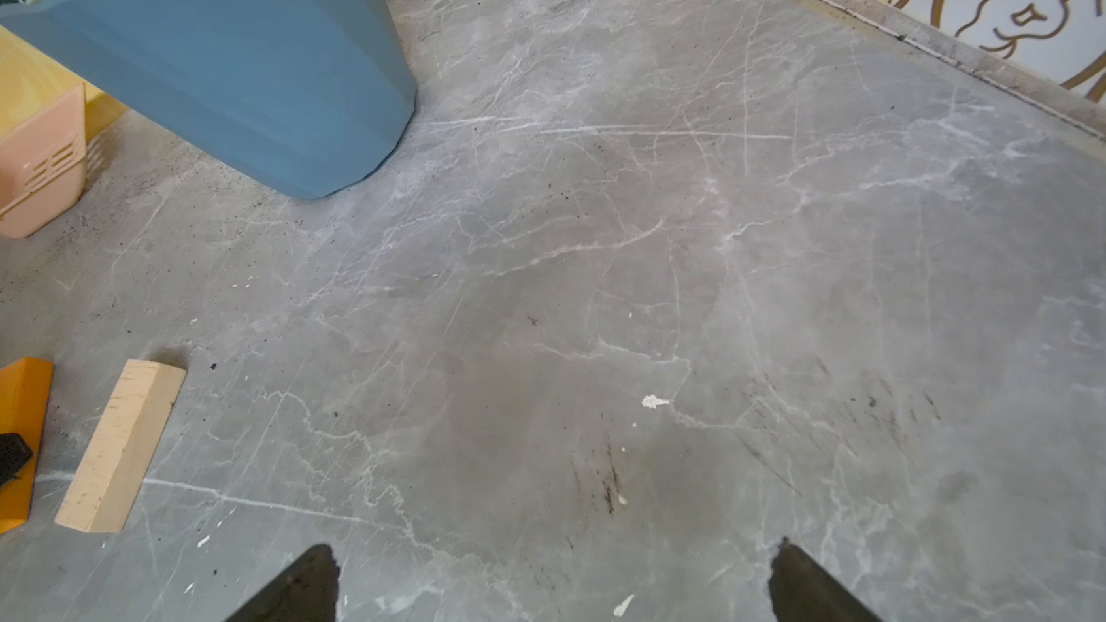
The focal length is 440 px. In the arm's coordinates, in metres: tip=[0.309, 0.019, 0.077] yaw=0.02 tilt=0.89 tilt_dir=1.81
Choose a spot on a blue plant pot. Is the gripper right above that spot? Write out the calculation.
Blue plant pot: pixel (236, 31)
Going straight down, the gripper lands at: (597, 550)
Error right in the image ≈ -0.114 m
Error up in the image ≈ 0.163 m
Image right, in the arm's axes = (cos(yaw), sin(yaw)) = (cos(0.02), sin(0.02)) = (1.000, 0.020)
Image up, in the arm's axes = (-sin(yaw), cos(yaw)) = (-0.020, 1.000)
Move = error right * image right + error up * image up = -0.114 * (1.000, 0.020) + 0.163 * (-0.020, 1.000) = (-0.117, 0.161) m
New position = tip + move = (0.309, 0.019) + (-0.117, 0.161) = (0.192, 0.180) m
Length of the move = sqrt((-0.117)^2 + 0.161^2) = 0.199 m
Lined up (within 0.02 m)? 0.199 >= 0.02, so no
